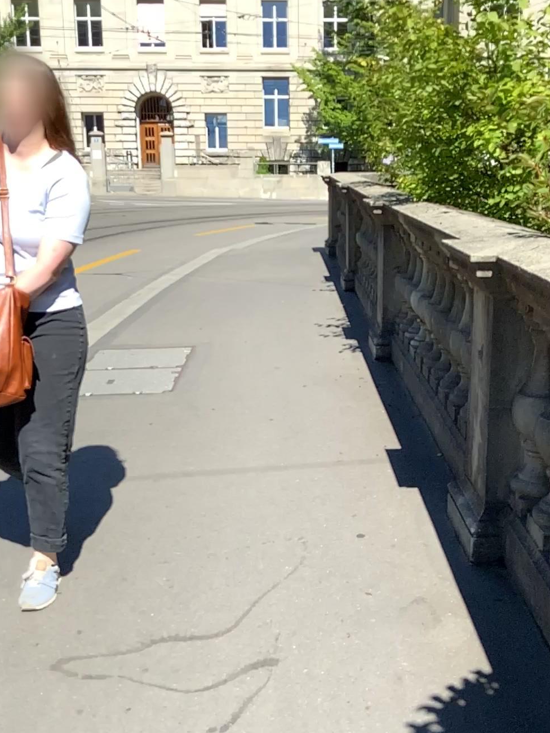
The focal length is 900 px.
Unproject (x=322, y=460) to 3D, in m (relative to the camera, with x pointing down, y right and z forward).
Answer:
(0.43, 0.22, 4.11)

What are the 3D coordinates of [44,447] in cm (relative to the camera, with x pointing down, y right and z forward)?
(26, -73, 289)

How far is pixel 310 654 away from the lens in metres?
2.50

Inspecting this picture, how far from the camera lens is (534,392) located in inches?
112

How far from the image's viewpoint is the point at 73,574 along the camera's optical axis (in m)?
3.08

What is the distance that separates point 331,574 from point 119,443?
6.03ft

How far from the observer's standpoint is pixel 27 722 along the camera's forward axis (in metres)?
2.26

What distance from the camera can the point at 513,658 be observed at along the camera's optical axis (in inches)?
94.8

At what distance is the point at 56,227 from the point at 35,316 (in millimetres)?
284

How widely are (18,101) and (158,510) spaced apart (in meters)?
1.62

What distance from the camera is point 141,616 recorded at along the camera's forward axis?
9.05 ft

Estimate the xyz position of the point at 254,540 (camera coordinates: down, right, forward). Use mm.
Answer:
(637, -73, 3270)

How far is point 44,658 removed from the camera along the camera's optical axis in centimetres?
255

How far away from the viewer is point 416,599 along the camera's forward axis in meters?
2.78

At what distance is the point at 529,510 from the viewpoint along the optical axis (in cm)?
282
